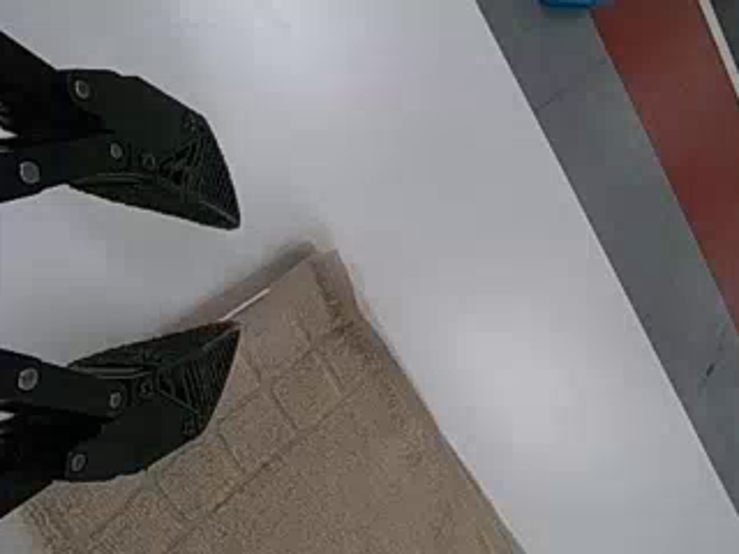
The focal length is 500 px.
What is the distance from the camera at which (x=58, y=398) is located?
0.381ft

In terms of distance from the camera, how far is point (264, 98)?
26.5 cm

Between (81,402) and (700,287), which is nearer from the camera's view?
(81,402)

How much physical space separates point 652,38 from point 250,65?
7.222 ft

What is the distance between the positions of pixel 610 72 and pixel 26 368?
2.027 metres

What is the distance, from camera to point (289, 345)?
0.818 feet

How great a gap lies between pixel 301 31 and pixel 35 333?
0.649 feet

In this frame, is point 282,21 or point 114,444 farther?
point 282,21

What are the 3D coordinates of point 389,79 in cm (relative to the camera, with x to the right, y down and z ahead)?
(1.3, -12.0, 30.2)

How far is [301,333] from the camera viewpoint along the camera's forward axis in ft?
0.825

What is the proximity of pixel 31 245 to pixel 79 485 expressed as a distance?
0.326 feet

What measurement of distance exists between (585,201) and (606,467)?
1401mm

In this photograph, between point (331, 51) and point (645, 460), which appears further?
point (645, 460)

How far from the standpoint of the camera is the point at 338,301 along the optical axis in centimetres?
25.6

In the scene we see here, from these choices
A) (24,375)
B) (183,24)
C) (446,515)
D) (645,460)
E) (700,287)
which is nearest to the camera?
(24,375)

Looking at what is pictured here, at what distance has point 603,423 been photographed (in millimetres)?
360

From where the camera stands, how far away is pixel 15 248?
213mm

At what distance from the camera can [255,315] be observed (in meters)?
0.239

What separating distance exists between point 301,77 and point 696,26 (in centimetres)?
255.3

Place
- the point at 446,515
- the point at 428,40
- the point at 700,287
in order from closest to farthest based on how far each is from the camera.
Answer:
the point at 446,515, the point at 428,40, the point at 700,287

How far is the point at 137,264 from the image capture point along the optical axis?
23.1cm

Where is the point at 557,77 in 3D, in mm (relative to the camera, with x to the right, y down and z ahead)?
(620, -657, 1588)

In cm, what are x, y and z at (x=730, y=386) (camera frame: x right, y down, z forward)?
(147.5, 44.9, 190.9)
